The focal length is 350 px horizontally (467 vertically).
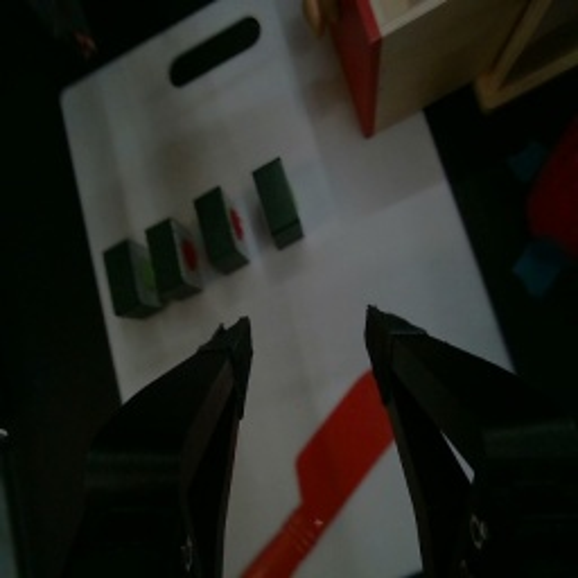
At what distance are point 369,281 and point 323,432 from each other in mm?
87

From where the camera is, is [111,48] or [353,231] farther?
[111,48]

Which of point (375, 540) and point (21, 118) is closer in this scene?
point (375, 540)

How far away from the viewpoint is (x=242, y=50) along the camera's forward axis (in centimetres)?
29.1

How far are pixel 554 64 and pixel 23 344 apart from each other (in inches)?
17.17

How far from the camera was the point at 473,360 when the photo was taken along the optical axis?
0.10 m

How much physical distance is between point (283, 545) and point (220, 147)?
229mm

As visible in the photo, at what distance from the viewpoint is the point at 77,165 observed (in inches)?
11.82

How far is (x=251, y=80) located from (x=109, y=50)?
0.438 feet

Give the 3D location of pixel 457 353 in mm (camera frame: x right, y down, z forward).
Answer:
(47, 14, 100)

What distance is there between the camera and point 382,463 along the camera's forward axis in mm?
243

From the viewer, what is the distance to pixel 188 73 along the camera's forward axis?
0.29 meters

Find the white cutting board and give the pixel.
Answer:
(136, 159)

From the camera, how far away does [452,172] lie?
0.845 ft

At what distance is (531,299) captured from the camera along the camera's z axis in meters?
0.24

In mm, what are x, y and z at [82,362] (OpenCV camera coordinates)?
(-167, 43, 280)

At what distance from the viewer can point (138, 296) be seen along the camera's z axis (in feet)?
0.80

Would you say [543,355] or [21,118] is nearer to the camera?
[543,355]
